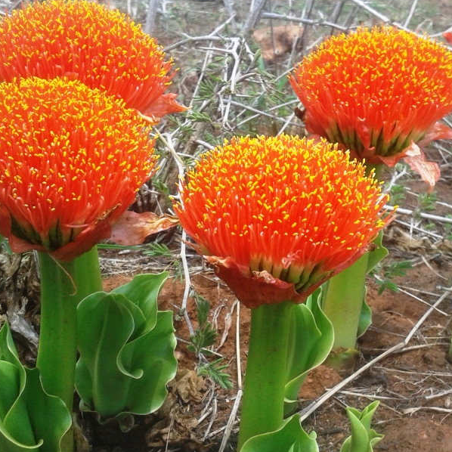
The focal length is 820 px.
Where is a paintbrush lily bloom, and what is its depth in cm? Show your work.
Pixel: (280, 247)
Edge pixels: (268, 430), (284, 135)
Size in pixels = sqrt((284 - 268)**2 + (430 - 135)**2) = 295 px
Real size ~ 13.2 cm
Depth = focal length * real size / size in pixels = 820 * 13.2 / 295 = 36.7 cm
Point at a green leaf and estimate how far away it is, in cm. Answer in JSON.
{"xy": [7, 418], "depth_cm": 39.9}
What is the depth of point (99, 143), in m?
0.37
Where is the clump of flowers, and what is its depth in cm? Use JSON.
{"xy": [49, 162], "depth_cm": 36.1}
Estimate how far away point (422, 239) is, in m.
0.70
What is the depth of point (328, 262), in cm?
36.5
